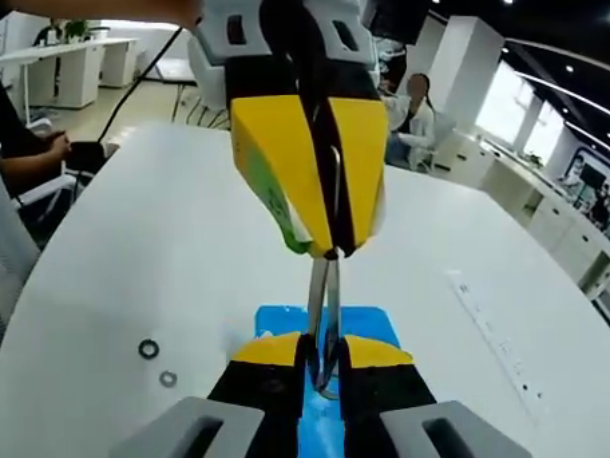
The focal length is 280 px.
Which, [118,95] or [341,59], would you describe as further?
[118,95]

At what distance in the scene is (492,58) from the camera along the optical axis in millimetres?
2883

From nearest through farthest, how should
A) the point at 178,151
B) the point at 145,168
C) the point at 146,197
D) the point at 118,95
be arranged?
the point at 146,197 < the point at 145,168 < the point at 178,151 < the point at 118,95

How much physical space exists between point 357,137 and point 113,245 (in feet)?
1.043

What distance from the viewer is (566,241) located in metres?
1.572

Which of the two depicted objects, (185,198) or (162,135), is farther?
(162,135)

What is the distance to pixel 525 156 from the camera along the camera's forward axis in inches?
159.96

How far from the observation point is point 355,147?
81 millimetres

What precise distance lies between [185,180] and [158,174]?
0.049 m

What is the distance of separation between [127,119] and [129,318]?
2824 mm

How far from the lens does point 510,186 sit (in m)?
2.517

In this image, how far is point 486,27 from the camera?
258.2 centimetres

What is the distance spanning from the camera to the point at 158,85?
3.475 metres

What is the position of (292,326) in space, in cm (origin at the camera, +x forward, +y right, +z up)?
(23.6, -1.2, -8.4)

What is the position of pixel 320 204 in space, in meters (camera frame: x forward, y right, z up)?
(0.074, 0.004, 0.006)

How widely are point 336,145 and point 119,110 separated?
3.309 metres

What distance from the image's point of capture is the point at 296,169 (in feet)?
0.244
